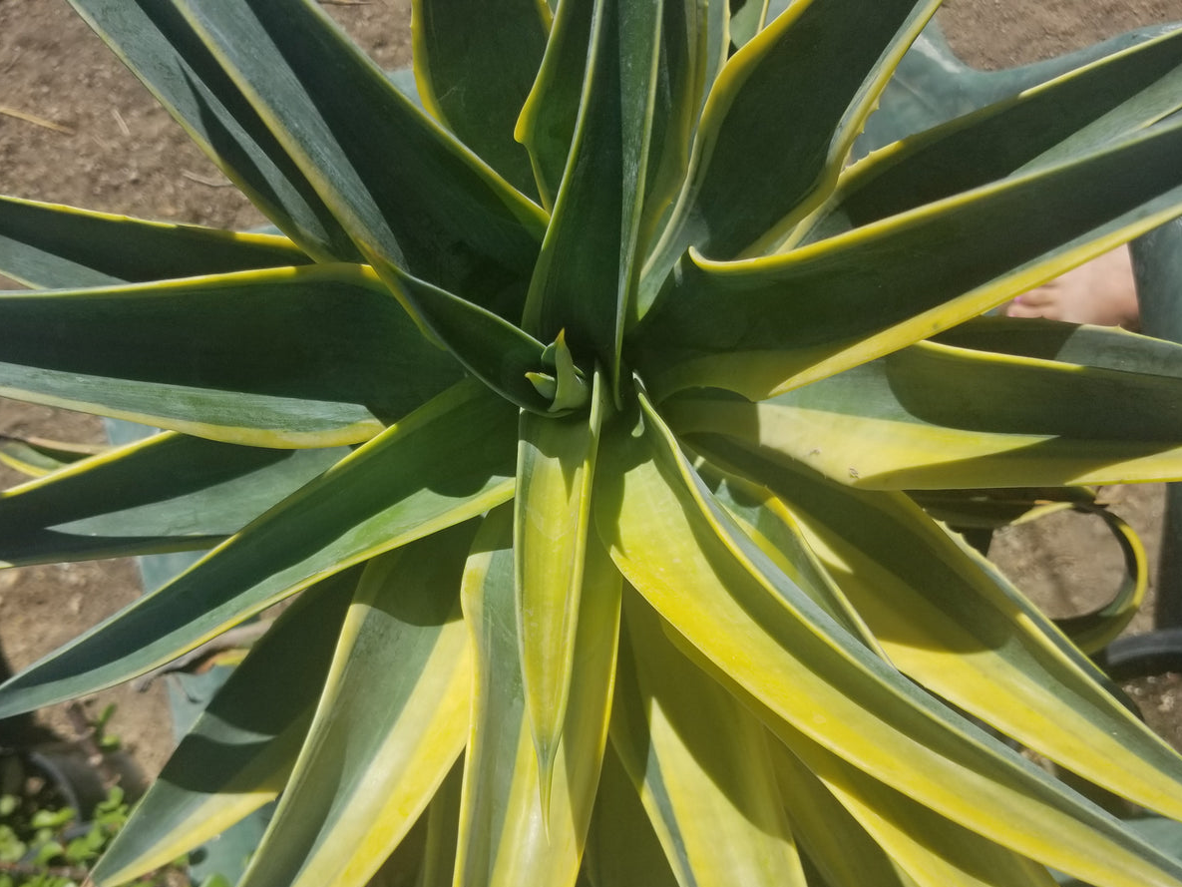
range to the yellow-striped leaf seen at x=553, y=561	0.463 metres.
